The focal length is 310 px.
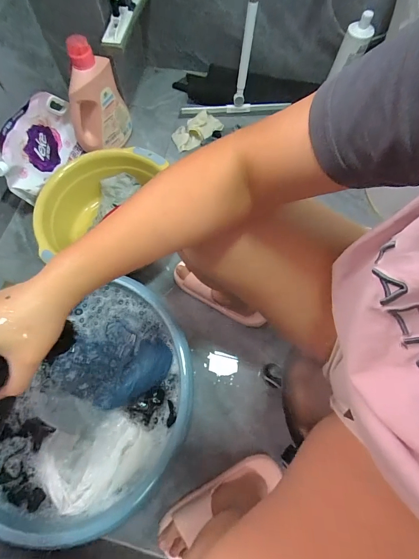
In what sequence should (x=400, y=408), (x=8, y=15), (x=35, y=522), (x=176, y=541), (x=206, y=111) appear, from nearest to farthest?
(x=400, y=408)
(x=35, y=522)
(x=176, y=541)
(x=8, y=15)
(x=206, y=111)

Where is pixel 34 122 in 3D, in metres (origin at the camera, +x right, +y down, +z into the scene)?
(-0.490, -0.436, 0.792)

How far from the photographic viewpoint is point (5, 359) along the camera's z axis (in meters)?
0.26

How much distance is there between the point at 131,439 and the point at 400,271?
0.53 metres

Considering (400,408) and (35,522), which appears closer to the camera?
(400,408)

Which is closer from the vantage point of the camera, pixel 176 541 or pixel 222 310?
pixel 176 541

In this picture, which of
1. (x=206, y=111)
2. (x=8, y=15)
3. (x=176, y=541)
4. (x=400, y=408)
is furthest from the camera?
(x=206, y=111)

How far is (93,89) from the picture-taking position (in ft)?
2.67

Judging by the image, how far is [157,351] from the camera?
0.63 m

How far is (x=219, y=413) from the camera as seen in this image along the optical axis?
716 mm

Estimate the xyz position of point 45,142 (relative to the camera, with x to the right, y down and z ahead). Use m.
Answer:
(-0.473, -0.392, 0.822)

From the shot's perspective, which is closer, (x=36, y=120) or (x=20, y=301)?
(x=20, y=301)

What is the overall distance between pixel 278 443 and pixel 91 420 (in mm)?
398

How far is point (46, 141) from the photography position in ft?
2.72

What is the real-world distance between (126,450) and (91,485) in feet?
0.24

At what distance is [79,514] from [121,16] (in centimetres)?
122.8

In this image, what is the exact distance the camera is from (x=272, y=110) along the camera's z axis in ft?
3.55

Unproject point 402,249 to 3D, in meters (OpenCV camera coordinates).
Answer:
(0.137, -0.023, 0.226)

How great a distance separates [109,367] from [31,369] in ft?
1.20

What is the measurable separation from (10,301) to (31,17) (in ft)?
3.35

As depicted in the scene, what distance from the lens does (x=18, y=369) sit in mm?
262

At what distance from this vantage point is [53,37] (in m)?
0.88

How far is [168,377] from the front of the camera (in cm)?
61.1
